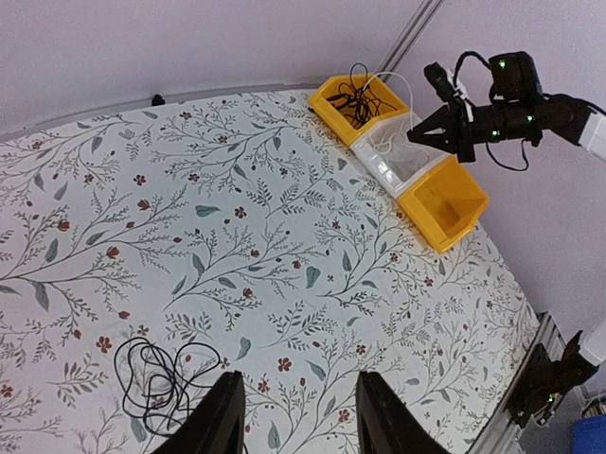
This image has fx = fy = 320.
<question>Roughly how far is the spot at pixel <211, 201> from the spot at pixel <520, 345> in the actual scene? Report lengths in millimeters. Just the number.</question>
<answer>620</answer>
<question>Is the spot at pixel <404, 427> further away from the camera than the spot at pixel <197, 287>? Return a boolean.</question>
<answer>false</answer>
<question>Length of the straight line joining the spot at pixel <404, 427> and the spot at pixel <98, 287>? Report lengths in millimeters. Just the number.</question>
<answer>341</answer>
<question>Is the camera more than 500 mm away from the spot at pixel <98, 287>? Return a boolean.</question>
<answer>false</answer>
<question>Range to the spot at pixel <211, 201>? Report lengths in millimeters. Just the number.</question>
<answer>412</answer>
